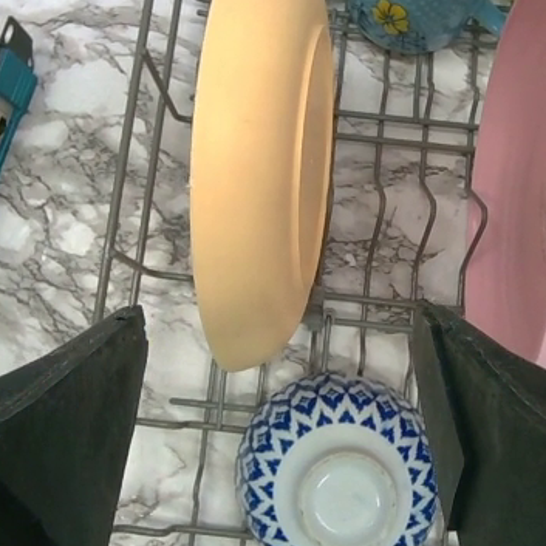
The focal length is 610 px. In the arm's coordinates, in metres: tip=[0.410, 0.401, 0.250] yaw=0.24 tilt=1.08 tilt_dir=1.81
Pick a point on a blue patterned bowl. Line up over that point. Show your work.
Blue patterned bowl: pixel (334, 461)
Spot straight below the gripper: (301, 353)
Offset right in the picture ≈ 0.016 m
Offset up in the picture ≈ -0.055 m
Picture right, in the arm's axes = (cos(yaw), sin(yaw)) = (cos(0.24), sin(0.24)) = (0.971, 0.238)
Picture up, in the arm's axes = (-sin(yaw), cos(yaw)) = (-0.238, 0.971)
Move = offset right × picture right + offset up × picture up = 0.016 × (0.971, 0.238) + (-0.055) × (-0.238, 0.971) = (0.029, -0.050) m
New position = tip + move = (0.410, 0.401) + (0.029, -0.050) = (0.439, 0.351) m
Distance to move = √(0.029² + (-0.050)²) = 0.058 m
Lined up before moving (within 0.02 m)? 0.058 ≥ 0.02, so no
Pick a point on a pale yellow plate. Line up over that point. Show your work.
Pale yellow plate: pixel (262, 126)
Spot straight below the gripper: (301, 353)
Offset right in the picture ≈ -0.009 m
Offset up in the picture ≈ 0.067 m
Picture right, in the arm's axes = (cos(yaw), sin(yaw)) = (cos(0.24), sin(0.24)) = (0.971, 0.238)
Picture up, in the arm's axes = (-sin(yaw), cos(yaw)) = (-0.238, 0.971)
Move = offset right × picture right + offset up × picture up = -0.009 × (0.971, 0.238) + 0.067 × (-0.238, 0.971) = (-0.025, 0.063) m
New position = tip + move = (0.410, 0.401) + (-0.025, 0.063) = (0.385, 0.464) m
Distance to move = √((-0.025)² + 0.063²) = 0.068 m
Lined up before moving (within 0.02 m)? 0.068 ≥ 0.02, so no
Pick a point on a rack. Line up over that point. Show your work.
Rack: pixel (406, 113)
Spot straight below the gripper: (301, 353)
Offset right in the picture ≈ 0.069 m
Offset up in the picture ≈ 0.152 m
Picture right, in the arm's axes = (cos(yaw), sin(yaw)) = (cos(0.24), sin(0.24)) = (0.971, 0.238)
Picture up, in the arm's axes = (-sin(yaw), cos(yaw)) = (-0.238, 0.971)
Move = offset right × picture right + offset up × picture up = 0.069 × (0.971, 0.238) + 0.152 × (-0.238, 0.971) = (0.031, 0.164) m
New position = tip + move = (0.410, 0.401) + (0.031, 0.164) = (0.441, 0.565) m
Distance to move = √(0.031² + 0.164²) = 0.167 m
Lined up before moving (within 0.02 m)? 0.167 ≥ 0.02, so no
